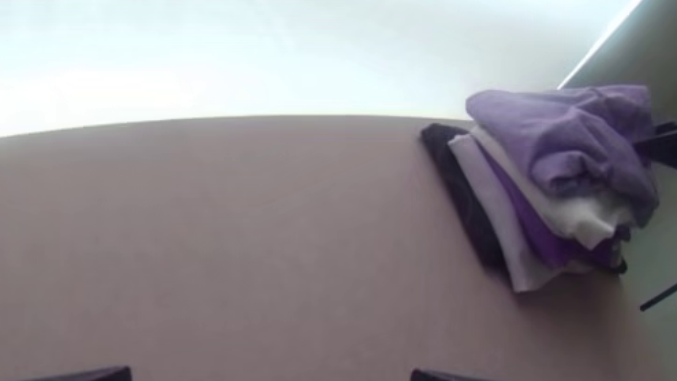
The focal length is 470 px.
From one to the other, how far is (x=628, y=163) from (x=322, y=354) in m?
0.382

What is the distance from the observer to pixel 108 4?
1.262 ft

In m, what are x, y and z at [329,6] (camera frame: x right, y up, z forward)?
(-0.005, 0.220, 0.531)

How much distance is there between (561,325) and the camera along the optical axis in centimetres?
47.8

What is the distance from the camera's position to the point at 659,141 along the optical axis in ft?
1.530

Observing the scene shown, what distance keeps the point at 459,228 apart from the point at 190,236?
28.1 centimetres

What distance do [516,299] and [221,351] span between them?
0.319 meters

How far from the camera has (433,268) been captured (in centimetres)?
42.5

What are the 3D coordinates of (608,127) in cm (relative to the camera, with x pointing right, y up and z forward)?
(30.0, 7.9, 45.9)

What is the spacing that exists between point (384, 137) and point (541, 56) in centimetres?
53.8

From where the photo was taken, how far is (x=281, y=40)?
0.540m

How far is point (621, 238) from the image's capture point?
559 millimetres

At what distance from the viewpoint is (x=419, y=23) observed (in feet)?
2.073

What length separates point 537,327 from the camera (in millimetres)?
453

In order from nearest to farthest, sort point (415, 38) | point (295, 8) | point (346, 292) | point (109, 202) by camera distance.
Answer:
1. point (109, 202)
2. point (346, 292)
3. point (295, 8)
4. point (415, 38)

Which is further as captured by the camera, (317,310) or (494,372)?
(494,372)

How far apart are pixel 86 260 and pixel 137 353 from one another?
0.072m

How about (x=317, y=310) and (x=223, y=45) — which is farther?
(x=223, y=45)

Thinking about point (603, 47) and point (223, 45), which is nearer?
point (223, 45)

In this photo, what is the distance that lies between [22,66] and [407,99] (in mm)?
569

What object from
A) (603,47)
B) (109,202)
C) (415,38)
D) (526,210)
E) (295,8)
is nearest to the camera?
(109,202)

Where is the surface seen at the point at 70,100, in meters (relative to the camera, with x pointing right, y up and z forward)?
(-0.280, 0.106, 0.440)

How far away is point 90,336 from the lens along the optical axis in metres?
0.245
